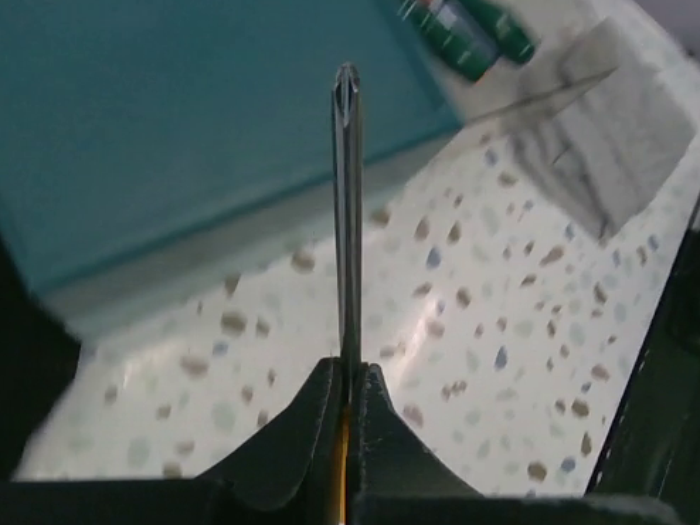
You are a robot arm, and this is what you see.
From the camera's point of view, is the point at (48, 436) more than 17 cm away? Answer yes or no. yes
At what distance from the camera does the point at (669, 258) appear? approximately 55.1 cm
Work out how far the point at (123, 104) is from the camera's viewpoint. approximately 26.0 cm
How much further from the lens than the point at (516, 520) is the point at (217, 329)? approximately 37.0 cm
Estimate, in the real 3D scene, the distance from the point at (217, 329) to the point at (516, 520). approximately 38.6 cm
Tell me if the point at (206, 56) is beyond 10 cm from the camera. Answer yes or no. yes
